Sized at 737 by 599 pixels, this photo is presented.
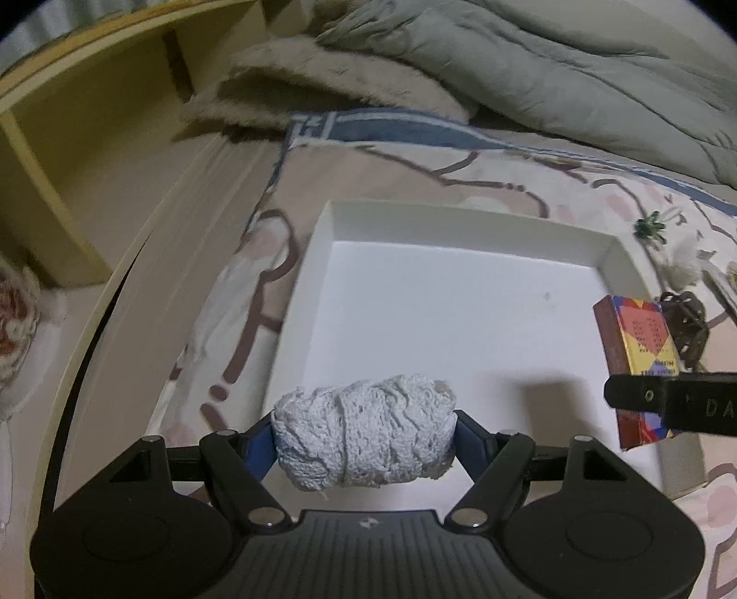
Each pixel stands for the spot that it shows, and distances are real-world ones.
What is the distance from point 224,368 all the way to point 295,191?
8.83 inches

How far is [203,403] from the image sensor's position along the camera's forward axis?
0.756ft

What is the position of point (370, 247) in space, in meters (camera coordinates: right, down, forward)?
(0.002, -0.090, 0.342)

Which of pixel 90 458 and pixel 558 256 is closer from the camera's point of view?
pixel 90 458

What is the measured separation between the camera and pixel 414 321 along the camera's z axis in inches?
11.42

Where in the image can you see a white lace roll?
[364, 432]

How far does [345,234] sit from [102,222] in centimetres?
40.3

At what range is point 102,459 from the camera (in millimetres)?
228

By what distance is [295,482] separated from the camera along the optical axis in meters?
0.12

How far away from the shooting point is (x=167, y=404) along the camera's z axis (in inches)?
9.18

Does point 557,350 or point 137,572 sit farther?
point 557,350

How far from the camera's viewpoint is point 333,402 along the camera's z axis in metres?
0.13

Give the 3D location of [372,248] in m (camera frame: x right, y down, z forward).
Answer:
(0.005, -0.089, 0.342)

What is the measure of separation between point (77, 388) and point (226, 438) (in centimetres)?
33.3

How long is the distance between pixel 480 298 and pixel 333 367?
0.484 ft

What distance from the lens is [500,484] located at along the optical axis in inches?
2.82

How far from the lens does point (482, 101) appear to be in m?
0.51

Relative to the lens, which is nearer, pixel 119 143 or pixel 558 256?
pixel 558 256
